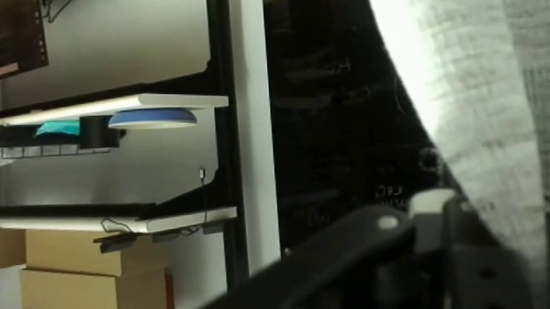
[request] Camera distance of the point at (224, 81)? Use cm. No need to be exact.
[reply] 204cm or so.
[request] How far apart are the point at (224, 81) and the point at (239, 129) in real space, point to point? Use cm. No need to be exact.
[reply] Approximately 17cm.
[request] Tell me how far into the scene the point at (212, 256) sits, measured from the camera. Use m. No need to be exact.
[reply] That's 2.07m.
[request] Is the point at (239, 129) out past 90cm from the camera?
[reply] Yes
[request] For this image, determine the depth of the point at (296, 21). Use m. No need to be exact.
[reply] The depth is 1.82m.
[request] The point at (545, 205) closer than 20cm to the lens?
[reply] Yes
